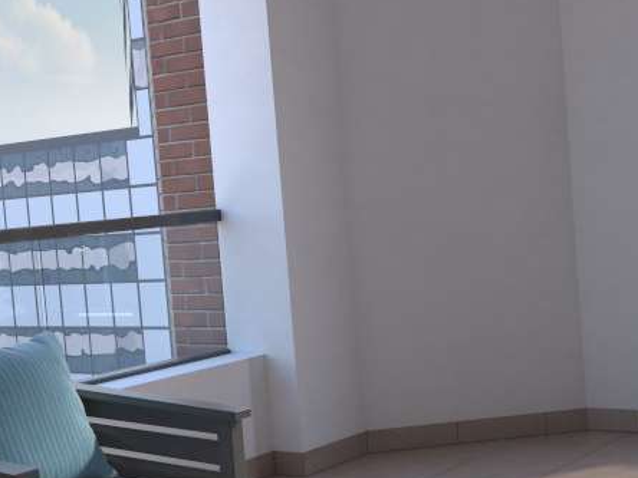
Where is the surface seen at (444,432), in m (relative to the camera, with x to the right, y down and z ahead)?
(0.54, 0.84, 5.52)

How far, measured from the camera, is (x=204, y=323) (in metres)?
5.19

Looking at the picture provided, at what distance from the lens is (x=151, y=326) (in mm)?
4937

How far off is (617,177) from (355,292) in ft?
3.98

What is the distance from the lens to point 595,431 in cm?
558

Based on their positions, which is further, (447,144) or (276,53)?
(447,144)

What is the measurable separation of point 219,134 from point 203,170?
0.57 feet

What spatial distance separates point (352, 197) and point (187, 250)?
77cm

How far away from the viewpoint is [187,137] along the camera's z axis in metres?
5.34

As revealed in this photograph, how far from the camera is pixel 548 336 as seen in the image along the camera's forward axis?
18.3 feet

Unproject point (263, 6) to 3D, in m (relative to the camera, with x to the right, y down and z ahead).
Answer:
(-0.22, -0.92, 5.05)

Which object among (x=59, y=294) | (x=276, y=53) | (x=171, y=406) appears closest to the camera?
(x=171, y=406)

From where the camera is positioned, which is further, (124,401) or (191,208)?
(191,208)

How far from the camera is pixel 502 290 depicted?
18.2 ft

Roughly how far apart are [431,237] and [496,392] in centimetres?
74

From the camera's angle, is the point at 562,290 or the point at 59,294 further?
the point at 562,290

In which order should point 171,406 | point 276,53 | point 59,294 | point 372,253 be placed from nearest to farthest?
1. point 171,406
2. point 59,294
3. point 276,53
4. point 372,253

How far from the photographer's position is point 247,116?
5.14m

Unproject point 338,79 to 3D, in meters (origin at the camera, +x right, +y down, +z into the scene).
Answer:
(0.08, -0.67, 5.41)

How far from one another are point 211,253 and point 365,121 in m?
0.87

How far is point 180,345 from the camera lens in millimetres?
5065

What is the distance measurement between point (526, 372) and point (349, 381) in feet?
2.61

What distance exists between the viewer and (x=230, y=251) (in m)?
5.25
